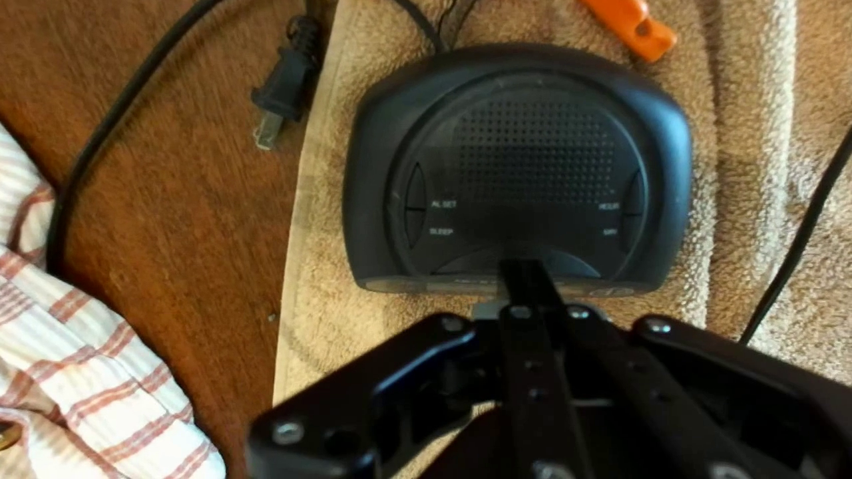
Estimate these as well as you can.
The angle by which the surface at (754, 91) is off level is 28°.
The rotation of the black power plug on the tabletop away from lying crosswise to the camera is 61°.
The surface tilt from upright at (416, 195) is 85°.
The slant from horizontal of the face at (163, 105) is 0°.
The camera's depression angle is 71°.
